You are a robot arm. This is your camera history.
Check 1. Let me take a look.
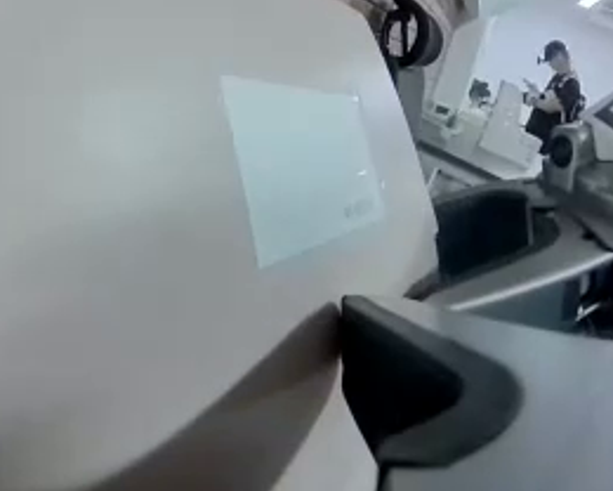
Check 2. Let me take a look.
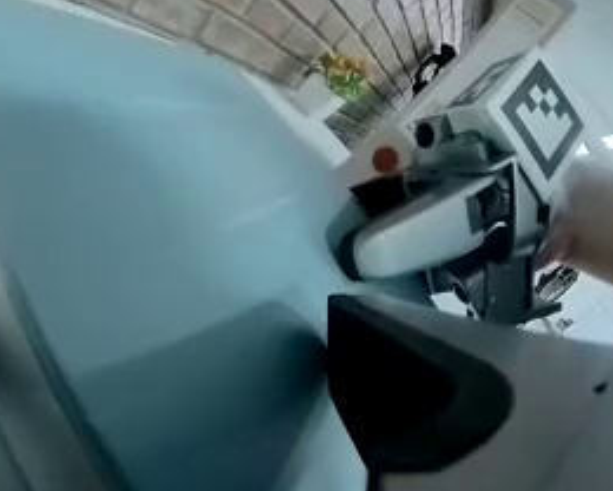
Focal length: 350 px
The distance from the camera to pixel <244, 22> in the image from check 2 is 0.439 metres.
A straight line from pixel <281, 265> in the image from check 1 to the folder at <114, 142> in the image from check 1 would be 0.057 metres long.
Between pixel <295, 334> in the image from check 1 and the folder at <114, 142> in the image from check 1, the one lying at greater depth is pixel <295, 334> in the image from check 1.
